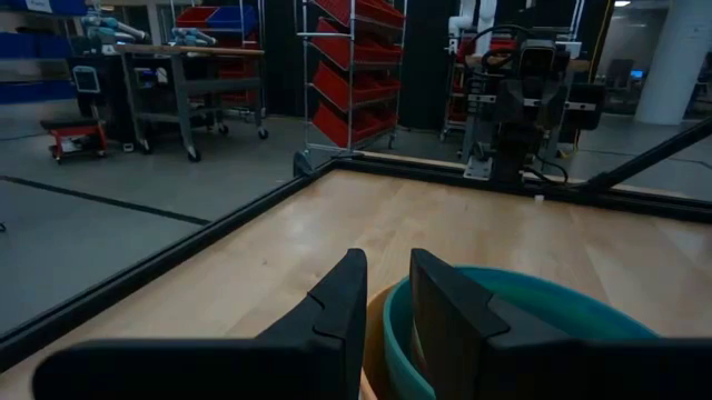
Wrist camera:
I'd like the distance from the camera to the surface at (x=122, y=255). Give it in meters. Its depth is about 1.852 meters.
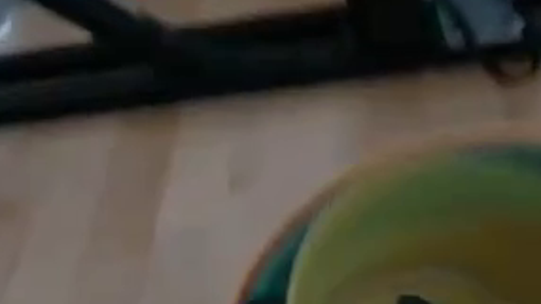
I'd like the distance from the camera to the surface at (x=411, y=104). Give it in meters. Its depth is about 0.411 meters.
